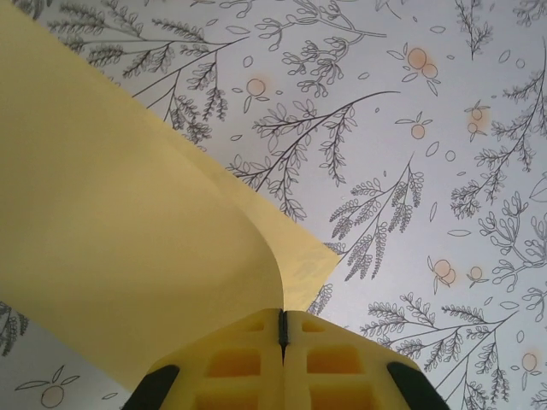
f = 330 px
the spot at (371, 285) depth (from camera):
164 mm
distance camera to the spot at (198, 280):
148 mm
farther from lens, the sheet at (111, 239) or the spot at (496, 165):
the spot at (496, 165)
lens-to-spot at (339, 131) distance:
170 mm
